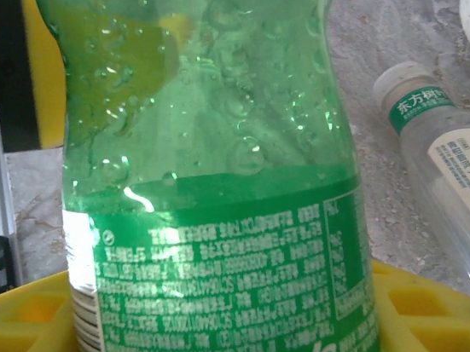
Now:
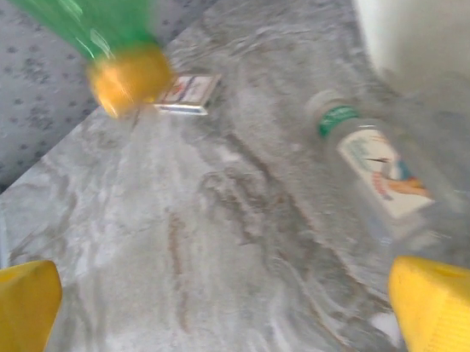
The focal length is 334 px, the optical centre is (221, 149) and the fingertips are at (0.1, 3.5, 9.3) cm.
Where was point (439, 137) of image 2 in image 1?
out of view
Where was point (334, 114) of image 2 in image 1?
[419, 99]
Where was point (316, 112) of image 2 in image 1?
[389, 91]
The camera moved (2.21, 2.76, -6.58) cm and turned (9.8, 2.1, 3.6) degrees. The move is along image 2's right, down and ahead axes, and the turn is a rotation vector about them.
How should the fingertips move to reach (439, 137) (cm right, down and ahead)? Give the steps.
Match in image 1: out of view, so can't triangulate
Depth by eye ≈ 23.7 cm
Right of the camera ≈ 15.7 cm
Down from the camera ≈ -0.9 cm
From the fingertips = (right, down, depth) - fingertips = (15.7, -0.9, 23.7) - (0.1, 3.5, 9.3) = (15.6, -4.4, 14.4) cm
If I closed now, would that point be between the fingertips? no
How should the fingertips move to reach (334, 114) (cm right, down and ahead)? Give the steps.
Match in image 1: (419, 99)
Lens distortion: small
With the camera's turn undone = (419, 99) rotated by (-9.8, -2.1, -3.6) degrees = (399, 145)
Parallax in x = 399 - 334 = 65 px
Pixels from centre = 399 - 221 = 178 px
Depth = (focal length × move right - pixels from centre × move ahead) / parallax = (334 × 2.21 - 178 × (-6.58)) / 65 = (738.14 - (-1171.24)) / 65 = 1909.38 / 65 = 29.4 cm
Right of the camera = (x - centre x) × depth / focal length = (334 - 221) × 29.4 / 334 = 9.9 cm
Down from the camera = (y - centre y) × depth / focal length = (114 - 149) × 29.4 / 334 = -3.1 cm
From the fingertips = (right, down, depth) - fingertips = (9.9, -3.1, 29.4) - (0.1, 3.5, 9.3) = (9.8, -6.6, 20.1) cm
If I closed now, would that point be between the fingertips? no
